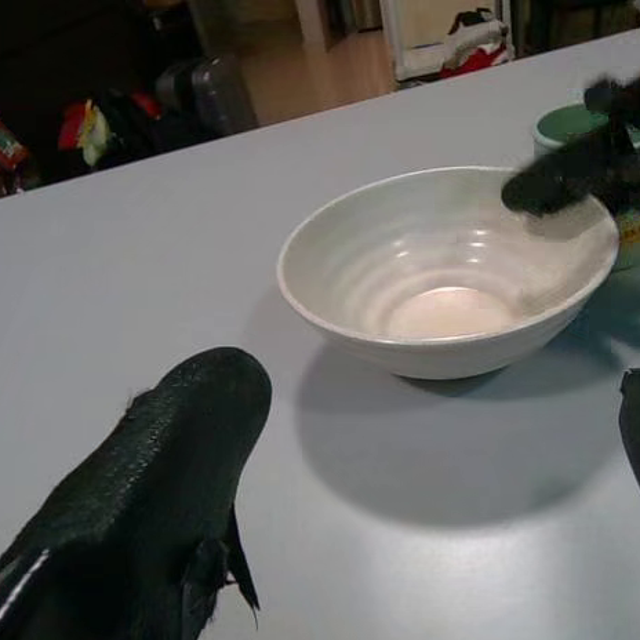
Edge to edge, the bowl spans 14.5 centimeters.
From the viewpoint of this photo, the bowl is 33.2 centimeters away.
